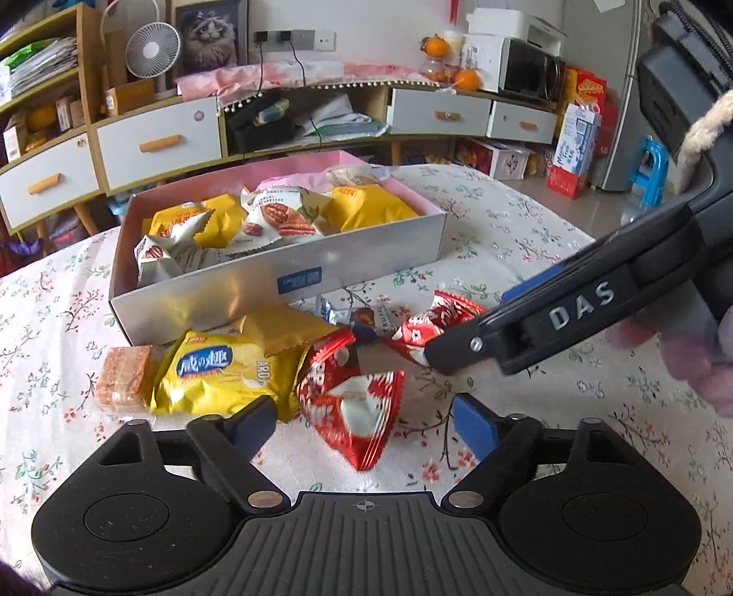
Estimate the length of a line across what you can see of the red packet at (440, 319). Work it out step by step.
True size ~ 5.0 cm
Endpoints: (403, 356), (463, 298)
Size in pixels = sqrt((463 - 403)**2 + (356 - 298)**2) = 83 px
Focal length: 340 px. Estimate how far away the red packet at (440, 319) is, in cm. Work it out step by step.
Distance = focal length * true size / size in pixels = 340 * 5.0 / 83 = 20.5 cm
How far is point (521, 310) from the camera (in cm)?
10.7
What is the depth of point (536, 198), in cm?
131.7
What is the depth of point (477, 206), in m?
0.388
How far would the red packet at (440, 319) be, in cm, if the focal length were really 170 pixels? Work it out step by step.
Distance = focal length * true size / size in pixels = 170 * 5.0 / 83 = 10.2 cm
